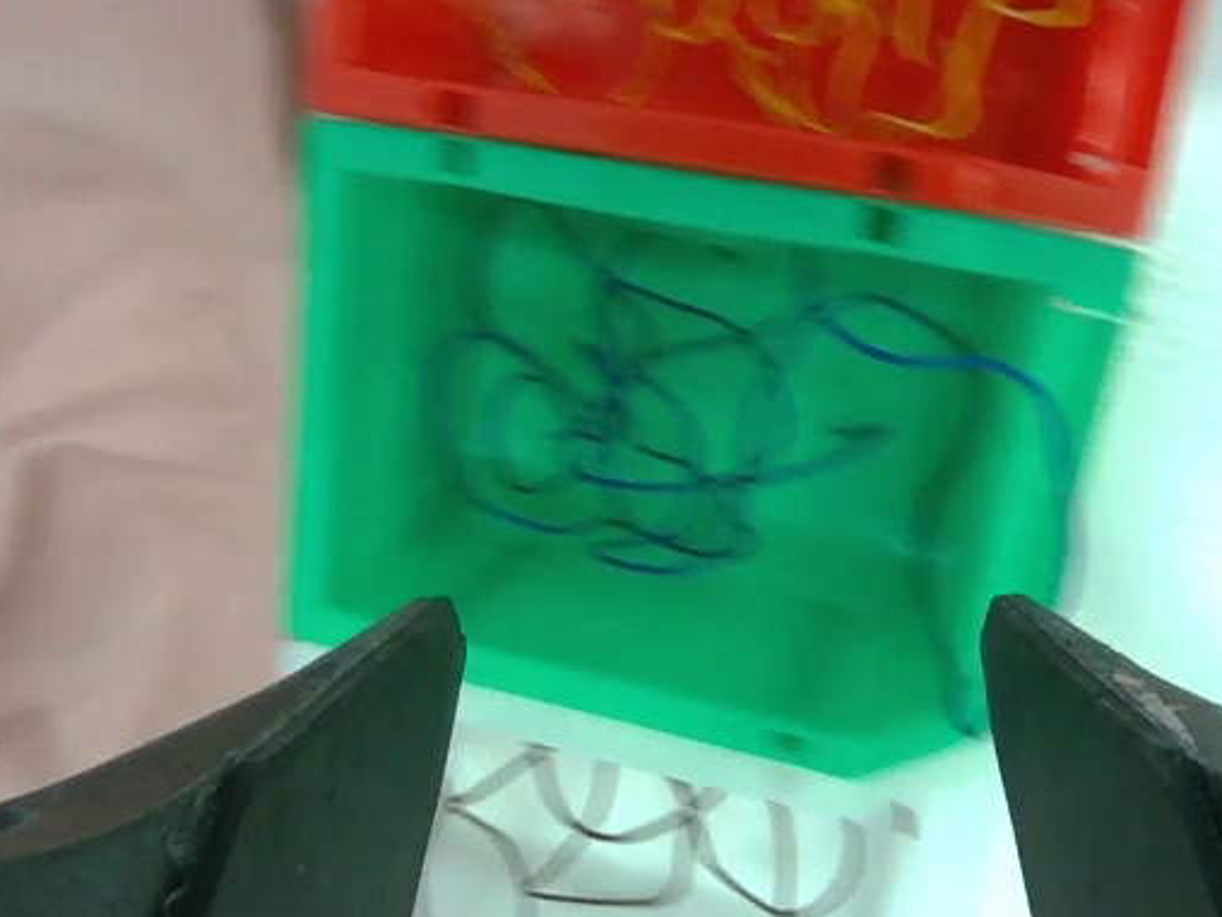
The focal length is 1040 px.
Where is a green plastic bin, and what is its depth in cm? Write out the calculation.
Pixel: (790, 653)
Edge pixels: (303, 394), (1064, 523)
Size in pixels = sqrt((1064 - 303)^2 + (523 - 394)^2) = 772 px
Real size: about 17.8 cm
Depth = focal length * real size / size in pixels = 1040 * 17.8 / 772 = 24.0 cm
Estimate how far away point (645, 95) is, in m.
0.270
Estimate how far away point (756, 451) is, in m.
0.292
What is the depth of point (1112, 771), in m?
0.098
